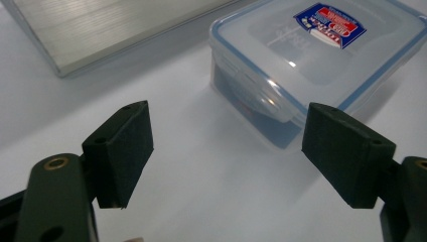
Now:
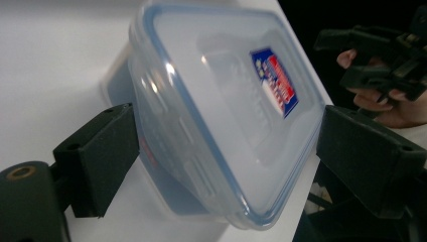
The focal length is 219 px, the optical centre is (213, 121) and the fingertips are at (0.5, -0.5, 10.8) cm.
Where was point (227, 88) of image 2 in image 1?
[274, 46]
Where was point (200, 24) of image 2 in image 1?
[248, 19]
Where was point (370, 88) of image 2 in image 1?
out of view
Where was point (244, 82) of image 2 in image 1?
[290, 37]
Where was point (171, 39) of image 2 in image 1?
[230, 35]
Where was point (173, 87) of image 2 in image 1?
[235, 57]
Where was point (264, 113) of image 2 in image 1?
[315, 51]
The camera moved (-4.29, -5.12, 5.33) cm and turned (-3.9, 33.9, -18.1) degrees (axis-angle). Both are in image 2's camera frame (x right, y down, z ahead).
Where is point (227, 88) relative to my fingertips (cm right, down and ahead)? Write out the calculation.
In image 1: (274, 46)
Lens distortion: small
Without the rotation = (274, 46) rotated by (3.9, -33.9, 18.1) degrees = (166, 32)
Parallax in x = 166 - 227 = -61 px
Pixels from centre = 166 - 213 = -47 px
Depth = (focal length × move right - pixels from centre × move ahead) / parallax = (219 × (-4.29) - (-47) × 5.33) / (-61) = (-939.51 - (-250.51)) / (-61) = -689 / (-61) = 11.3 cm
Right of the camera = (x - centre x) × depth / focal length = (227 - 213) × 11.3 / 219 = 0.7 cm
Down from the camera = (y - centre y) × depth / focal length = (88 - 121) × 11.3 / 219 = -1.7 cm
From the fingertips = (right, down, depth) - fingertips = (0.7, -1.7, 11.3) - (0.5, -0.5, 10.8) = (0.2, -1.2, 0.5) cm
Between the fingers? maybe
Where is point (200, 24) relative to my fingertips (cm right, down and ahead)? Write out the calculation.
In image 1: (248, 19)
Lens distortion: small
Without the rotation = (248, 19) rotated by (3.9, -33.9, 18.1) degrees = (150, -9)
Parallax in x = 150 - 200 = -50 px
Pixels from centre = 150 - 213 = -63 px
Depth = (focal length × move right - pixels from centre × move ahead) / parallax = (219 × (-4.29) - (-63) × 5.33) / (-50) = (-939.51 - (-335.79)) / (-50) = -603.72 / (-50) = 12.1 cm
Right of the camera = (x - centre x) × depth / focal length = (200 - 213) × 12.1 / 219 = -0.7 cm
Down from the camera = (y - centre y) × depth / focal length = (24 - 121) × 12.1 / 219 = -5.4 cm
From the fingertips = (right, down, depth) - fingertips = (-0.7, -5.4, 12.1) - (0.5, -0.5, 10.8) = (-1.2, -4.9, 1.3) cm
Between the fingers? no
